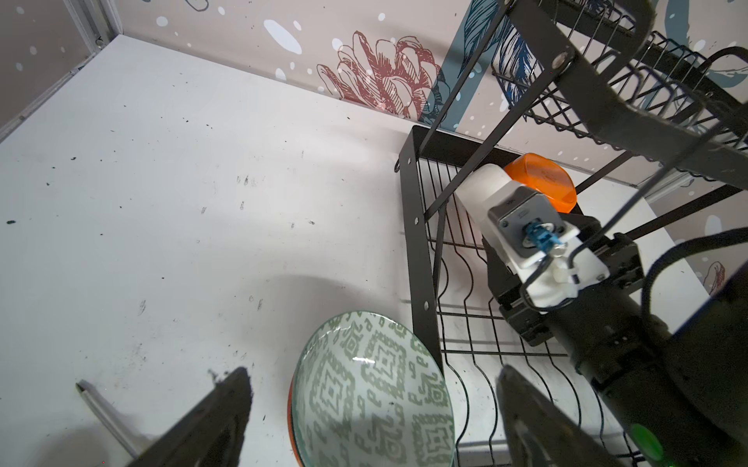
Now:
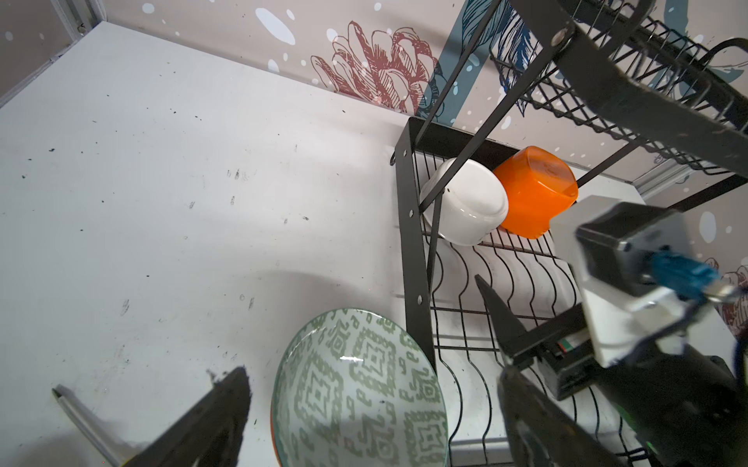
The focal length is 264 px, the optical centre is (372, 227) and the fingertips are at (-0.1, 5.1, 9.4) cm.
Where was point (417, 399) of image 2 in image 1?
[425, 402]
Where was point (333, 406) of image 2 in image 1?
[345, 404]
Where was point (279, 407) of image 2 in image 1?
[298, 398]
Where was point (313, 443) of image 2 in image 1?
[325, 437]
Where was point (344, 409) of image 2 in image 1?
[355, 407]
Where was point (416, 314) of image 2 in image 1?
[422, 319]
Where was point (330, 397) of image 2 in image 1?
[342, 395]
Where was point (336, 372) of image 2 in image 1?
[349, 372]
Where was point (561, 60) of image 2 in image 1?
[561, 82]
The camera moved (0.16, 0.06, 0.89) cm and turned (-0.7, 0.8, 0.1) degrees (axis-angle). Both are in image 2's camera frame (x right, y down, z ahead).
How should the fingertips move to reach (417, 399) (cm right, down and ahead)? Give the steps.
In image 1: (425, 402)
Lens distortion: small
With the camera's turn undone = (425, 402) rotated by (0.7, -0.8, -0.1) degrees = (421, 397)
Shift in x = 421 − 417 = 4 px, too small to triangulate
Depth by eye ≈ 20.3 cm
Right of the camera ≈ 3.4 cm
Down from the camera ≈ 12.4 cm
Offset = (right, down, depth) − fingertips = (3.4, 12.4, 20.3) − (-0.1, 5.1, 9.4) = (3.5, 7.3, 10.9) cm
Between the fingers? no
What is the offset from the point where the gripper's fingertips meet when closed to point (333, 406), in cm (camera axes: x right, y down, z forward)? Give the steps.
In image 1: (345, 404)
Lens distortion: small
With the camera's turn undone = (345, 404) rotated by (0.7, -0.8, -0.1) degrees = (342, 400)
Shift in x = 342 − 333 = 9 px, too small to triangulate
Depth by eye ≈ 20.0 cm
Right of the camera ≈ -3.0 cm
Down from the camera ≈ 12.7 cm
Offset = (right, down, depth) − fingertips = (-3.0, 12.7, 20.0) − (-0.1, 5.1, 9.4) = (-2.9, 7.6, 10.6) cm
Between the fingers? no
